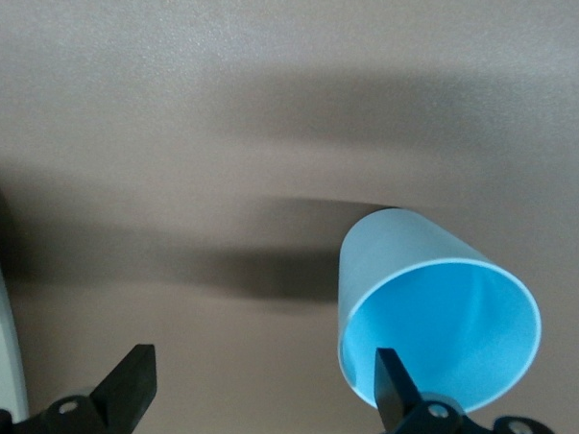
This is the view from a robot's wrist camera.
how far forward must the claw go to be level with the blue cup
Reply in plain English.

The gripper's remaining advance to be level with the blue cup is 44 mm.

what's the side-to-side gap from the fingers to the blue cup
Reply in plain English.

The left-right offset of the blue cup with respect to the end effector is 84 mm to the right.

